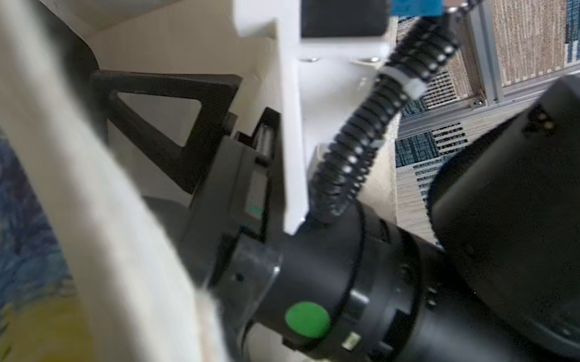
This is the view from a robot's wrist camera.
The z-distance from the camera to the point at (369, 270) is 150 millimetres.
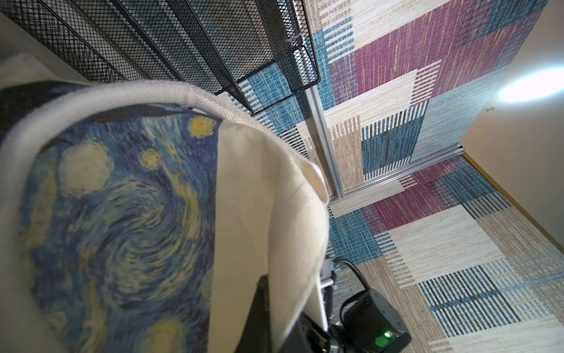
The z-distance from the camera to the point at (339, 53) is 462 millimetres.
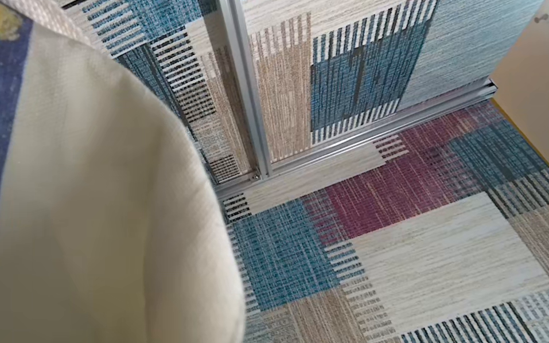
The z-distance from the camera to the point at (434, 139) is 1093 millimetres.
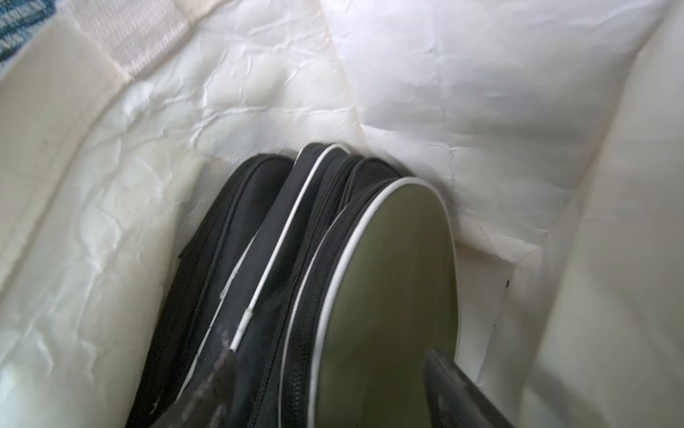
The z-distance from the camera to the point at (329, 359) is 116 millimetres.
